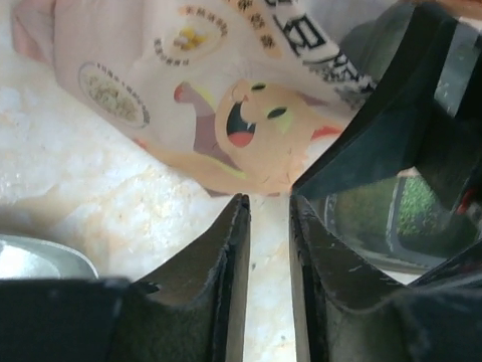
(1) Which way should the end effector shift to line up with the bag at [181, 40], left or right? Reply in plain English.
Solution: The lateral correction needed for the bag at [181, 40] is to the left.
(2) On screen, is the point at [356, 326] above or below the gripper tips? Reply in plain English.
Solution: The point at [356, 326] appears below the gripper tips in the frame.
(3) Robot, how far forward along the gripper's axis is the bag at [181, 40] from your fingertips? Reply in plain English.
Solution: The fingertips would come level with the bag at [181, 40] after a forward move of 9.8 cm.
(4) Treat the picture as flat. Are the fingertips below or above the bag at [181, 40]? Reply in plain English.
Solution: The fingertips appear below the bag at [181, 40] in the picture.
